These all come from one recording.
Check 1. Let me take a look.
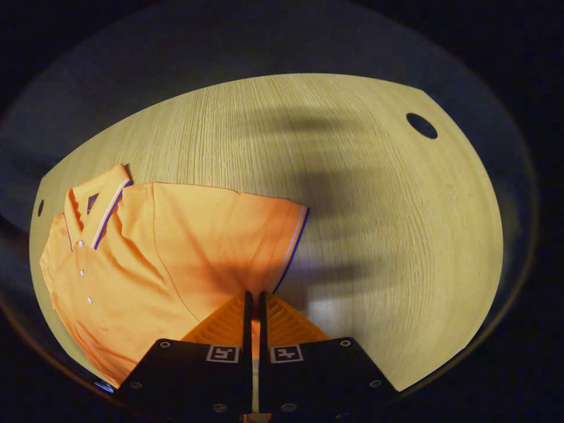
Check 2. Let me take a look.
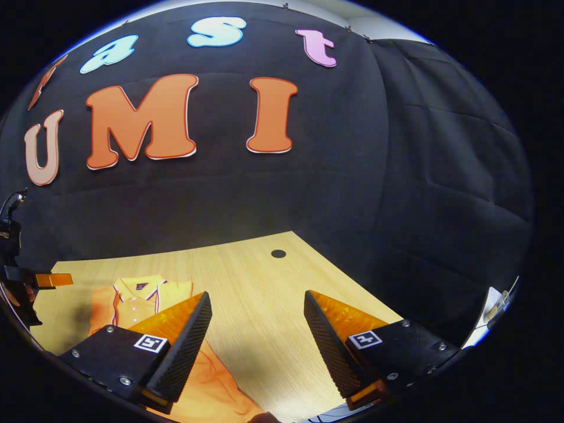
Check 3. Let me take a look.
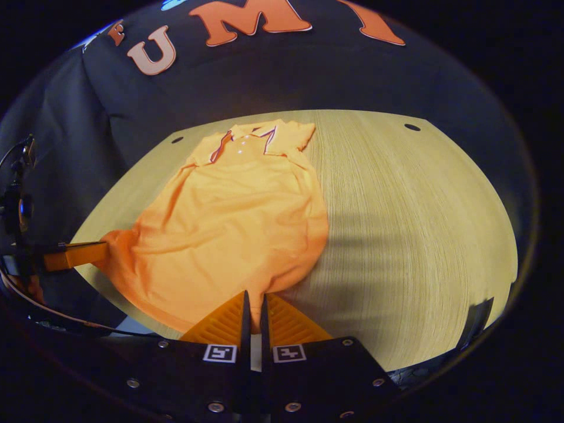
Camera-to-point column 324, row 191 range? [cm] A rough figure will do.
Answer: 27
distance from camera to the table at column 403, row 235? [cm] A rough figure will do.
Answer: 20
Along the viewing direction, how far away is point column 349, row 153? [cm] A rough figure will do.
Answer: 34
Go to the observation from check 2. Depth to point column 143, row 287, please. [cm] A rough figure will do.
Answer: 38
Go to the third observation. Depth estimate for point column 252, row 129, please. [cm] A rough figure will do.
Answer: 50
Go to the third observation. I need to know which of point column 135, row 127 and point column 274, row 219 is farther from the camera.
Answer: point column 135, row 127
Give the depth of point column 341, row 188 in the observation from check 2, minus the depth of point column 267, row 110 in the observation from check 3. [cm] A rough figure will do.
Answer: 14
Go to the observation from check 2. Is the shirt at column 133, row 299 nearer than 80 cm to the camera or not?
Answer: Yes.
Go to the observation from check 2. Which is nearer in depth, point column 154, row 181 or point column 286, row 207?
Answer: point column 154, row 181
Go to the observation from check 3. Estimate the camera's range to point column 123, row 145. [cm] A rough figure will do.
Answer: 59
